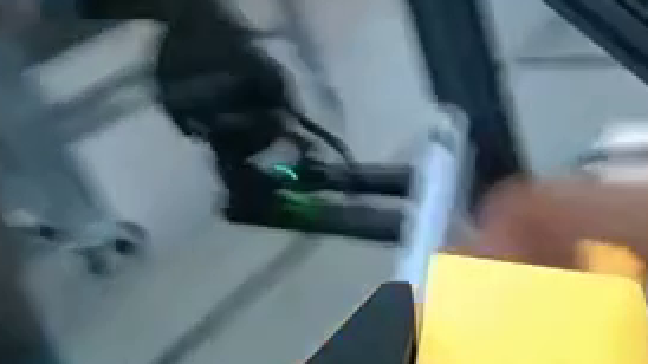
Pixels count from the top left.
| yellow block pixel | (542, 334) |
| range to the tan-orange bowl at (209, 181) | not in the image |
